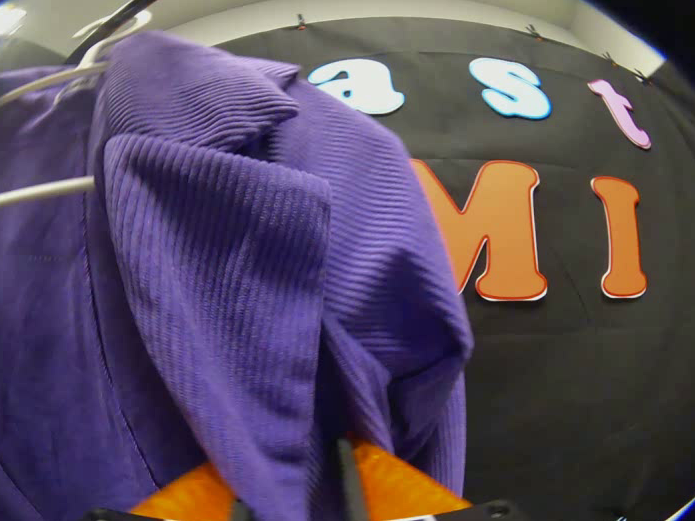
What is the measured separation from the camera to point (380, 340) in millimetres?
123

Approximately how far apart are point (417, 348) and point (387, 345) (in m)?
0.013

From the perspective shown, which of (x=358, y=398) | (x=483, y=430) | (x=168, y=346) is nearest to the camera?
(x=168, y=346)

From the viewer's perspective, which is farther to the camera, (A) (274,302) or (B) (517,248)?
(B) (517,248)

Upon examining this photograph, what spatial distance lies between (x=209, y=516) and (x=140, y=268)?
8.8cm

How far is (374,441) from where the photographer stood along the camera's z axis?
0.114 meters

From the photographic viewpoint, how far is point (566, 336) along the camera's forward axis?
0.556 m

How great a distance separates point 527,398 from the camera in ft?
1.849

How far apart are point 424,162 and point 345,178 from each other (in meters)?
0.577

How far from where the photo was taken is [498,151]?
0.611 meters

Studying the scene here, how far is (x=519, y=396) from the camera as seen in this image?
22.37 inches

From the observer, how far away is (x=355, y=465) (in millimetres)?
93

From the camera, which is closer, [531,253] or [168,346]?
[168,346]

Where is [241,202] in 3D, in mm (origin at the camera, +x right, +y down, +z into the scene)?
(-31, -20, 90)

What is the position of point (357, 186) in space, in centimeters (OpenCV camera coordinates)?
(0.5, -3.3, 12.4)

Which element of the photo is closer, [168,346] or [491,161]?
[168,346]

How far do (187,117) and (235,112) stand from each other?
0.059 feet

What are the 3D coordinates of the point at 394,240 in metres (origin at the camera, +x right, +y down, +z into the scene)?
(0.018, -0.009, 0.118)

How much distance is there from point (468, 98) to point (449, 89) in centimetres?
5.3

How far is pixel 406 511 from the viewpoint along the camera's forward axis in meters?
0.064

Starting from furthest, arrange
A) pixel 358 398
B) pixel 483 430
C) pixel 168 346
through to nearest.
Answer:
1. pixel 483 430
2. pixel 358 398
3. pixel 168 346

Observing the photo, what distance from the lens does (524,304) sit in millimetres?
580
